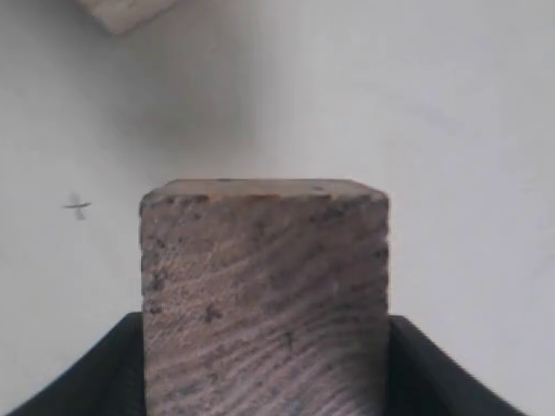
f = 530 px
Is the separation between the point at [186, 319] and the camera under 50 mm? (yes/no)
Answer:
No.
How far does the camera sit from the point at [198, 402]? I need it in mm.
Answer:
81
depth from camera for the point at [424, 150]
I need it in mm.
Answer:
190
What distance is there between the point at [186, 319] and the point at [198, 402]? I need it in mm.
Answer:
19
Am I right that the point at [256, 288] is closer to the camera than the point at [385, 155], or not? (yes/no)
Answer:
Yes.
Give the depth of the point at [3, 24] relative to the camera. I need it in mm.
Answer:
170
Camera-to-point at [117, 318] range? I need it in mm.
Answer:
191
